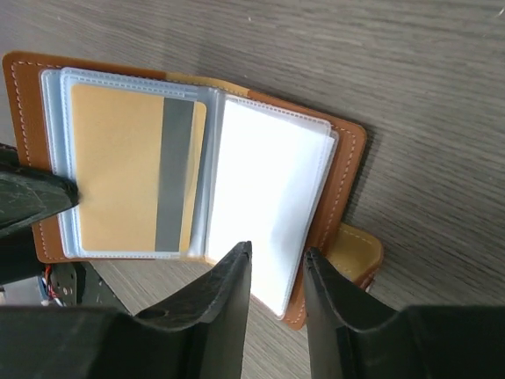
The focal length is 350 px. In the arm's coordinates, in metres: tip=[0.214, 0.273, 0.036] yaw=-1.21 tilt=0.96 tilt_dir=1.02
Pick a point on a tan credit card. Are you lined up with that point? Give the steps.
Tan credit card: at (137, 140)
Spot straight below the gripper: (287, 248)
Gap right in the picture ≈ -0.055 m
Gap up in the picture ≈ 0.047 m
Picture right, in the arm's axes = (cos(yaw), sin(yaw)) = (cos(-1.21), sin(-1.21)) = (0.353, -0.936)
Picture up, in the arm's axes = (-sin(yaw), cos(yaw)) = (0.936, 0.353)
Move = gap right × picture right + gap up × picture up = -0.055 × (0.353, -0.936) + 0.047 × (0.936, 0.353) = (0.025, 0.068) m
New position = tip + move = (0.214, 0.273) + (0.025, 0.068) = (0.239, 0.341) m
Distance to move = √(0.025² + 0.068²) = 0.072 m
Lined up (within 0.02 m)? 0.072 ≥ 0.02, so no
